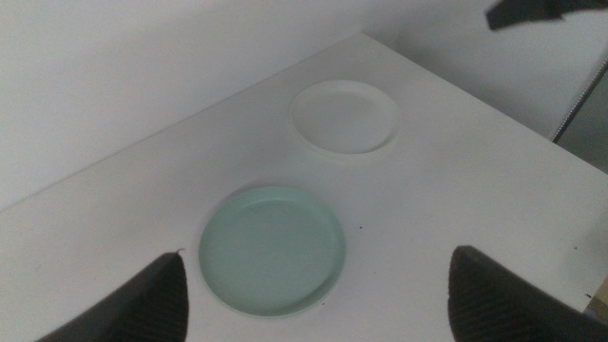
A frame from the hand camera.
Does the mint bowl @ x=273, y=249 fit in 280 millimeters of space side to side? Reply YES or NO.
YES
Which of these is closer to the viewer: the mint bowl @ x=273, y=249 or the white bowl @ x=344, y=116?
The mint bowl, it seems.
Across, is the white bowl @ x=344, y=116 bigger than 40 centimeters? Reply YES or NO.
NO
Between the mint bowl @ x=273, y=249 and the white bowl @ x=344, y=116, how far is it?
My estimate is 284 millimeters.
